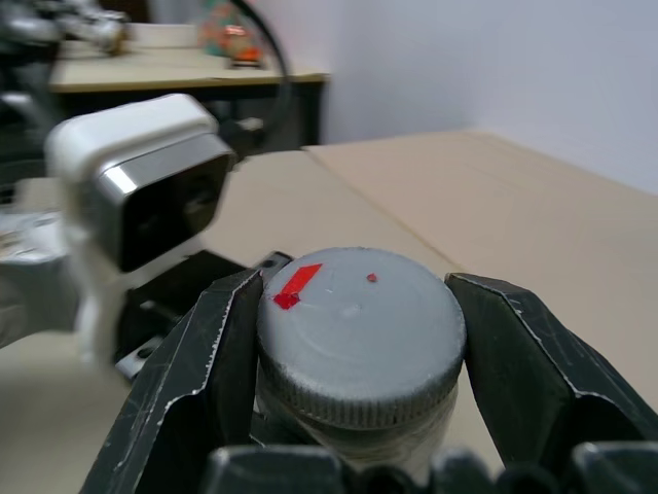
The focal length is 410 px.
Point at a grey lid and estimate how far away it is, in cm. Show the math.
Position in the image: (355, 329)
Endpoints: (259, 338), (465, 338)
Span in pixels = 465 - 259 = 206 px
Actual span ≈ 4.4 cm
Distance = focal length × actual span / span in pixels = 410 × 4.4 / 206 = 8.8 cm
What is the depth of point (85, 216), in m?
0.125
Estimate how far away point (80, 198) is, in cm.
11.9
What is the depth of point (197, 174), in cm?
12.7
